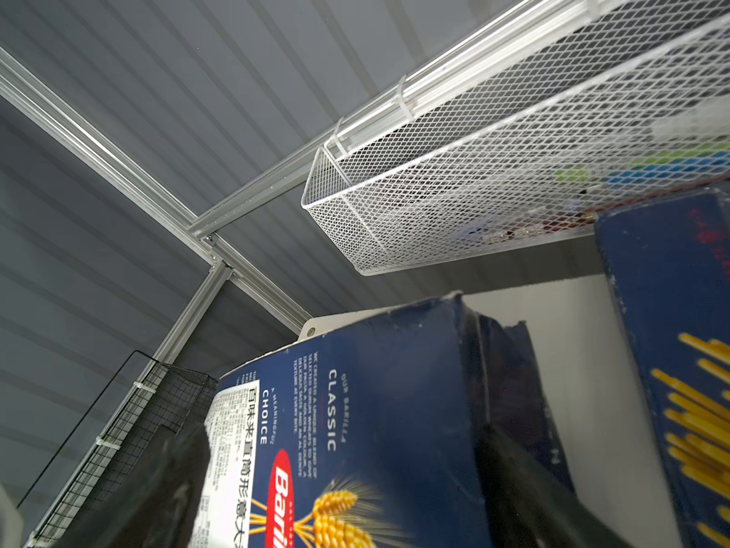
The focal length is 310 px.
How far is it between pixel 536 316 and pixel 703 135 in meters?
0.128

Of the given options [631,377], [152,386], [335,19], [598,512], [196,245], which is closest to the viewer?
[598,512]

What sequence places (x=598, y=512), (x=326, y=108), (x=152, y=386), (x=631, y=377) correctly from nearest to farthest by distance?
(x=598, y=512), (x=631, y=377), (x=326, y=108), (x=152, y=386)

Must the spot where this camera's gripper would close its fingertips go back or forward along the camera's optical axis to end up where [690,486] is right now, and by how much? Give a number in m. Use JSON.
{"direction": "forward", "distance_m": 0.020}

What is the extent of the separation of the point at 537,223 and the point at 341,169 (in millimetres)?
216

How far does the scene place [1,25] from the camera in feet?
1.256

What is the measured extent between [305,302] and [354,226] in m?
0.507

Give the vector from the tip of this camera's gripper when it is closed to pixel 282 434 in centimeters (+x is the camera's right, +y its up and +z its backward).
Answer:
(-2.6, -1.3, -3.0)

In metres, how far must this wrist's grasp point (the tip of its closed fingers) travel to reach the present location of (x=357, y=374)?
0.021

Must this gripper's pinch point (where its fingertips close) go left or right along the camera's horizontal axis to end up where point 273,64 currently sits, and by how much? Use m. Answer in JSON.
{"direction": "left", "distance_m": 0.094}

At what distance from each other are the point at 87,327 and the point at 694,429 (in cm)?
69.4

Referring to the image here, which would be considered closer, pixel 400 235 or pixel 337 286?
pixel 400 235

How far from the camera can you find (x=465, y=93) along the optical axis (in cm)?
28.1

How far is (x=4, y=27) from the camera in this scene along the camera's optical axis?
1.262 ft

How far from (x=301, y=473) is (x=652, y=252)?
0.189m

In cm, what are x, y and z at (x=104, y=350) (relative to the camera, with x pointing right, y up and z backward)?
(-45.3, -12.4, -50.0)

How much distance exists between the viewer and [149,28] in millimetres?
333

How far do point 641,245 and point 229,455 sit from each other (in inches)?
9.08

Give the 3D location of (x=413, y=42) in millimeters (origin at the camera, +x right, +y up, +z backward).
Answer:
(42, 197, -278)

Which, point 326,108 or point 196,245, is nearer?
point 326,108

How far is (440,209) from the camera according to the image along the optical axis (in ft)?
0.850

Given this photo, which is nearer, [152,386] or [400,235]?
[400,235]

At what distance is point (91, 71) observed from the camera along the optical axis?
1.327ft

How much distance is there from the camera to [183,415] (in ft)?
1.854

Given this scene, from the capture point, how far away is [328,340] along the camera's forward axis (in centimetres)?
12.6

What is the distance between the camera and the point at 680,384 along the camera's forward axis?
0.131m

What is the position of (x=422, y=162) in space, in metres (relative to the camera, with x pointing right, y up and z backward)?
(0.040, 0.075, -0.221)
